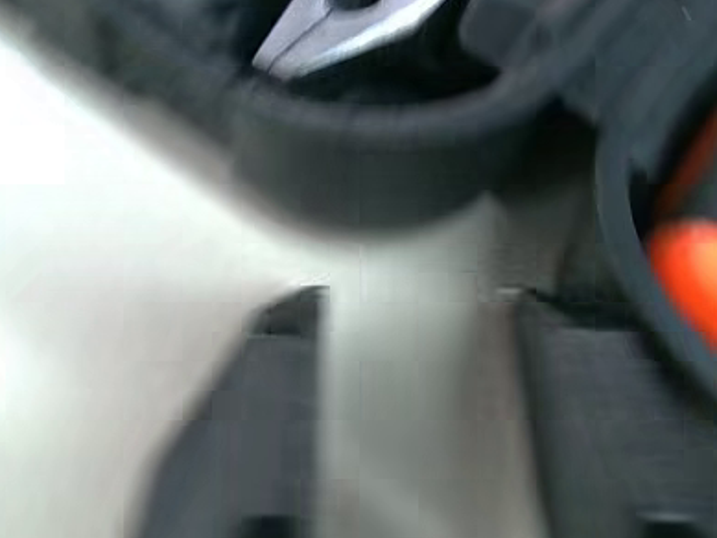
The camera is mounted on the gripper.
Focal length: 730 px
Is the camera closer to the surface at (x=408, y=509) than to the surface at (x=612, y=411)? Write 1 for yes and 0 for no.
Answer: 0
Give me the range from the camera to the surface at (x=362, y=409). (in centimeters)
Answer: Depth: 10.2 cm.
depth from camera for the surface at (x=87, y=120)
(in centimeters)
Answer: It's about 12.2 cm away.
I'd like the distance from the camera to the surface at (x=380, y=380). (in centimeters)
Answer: Maybe 10.5 cm.
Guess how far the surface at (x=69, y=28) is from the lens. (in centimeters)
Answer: 10.7 cm from the camera.
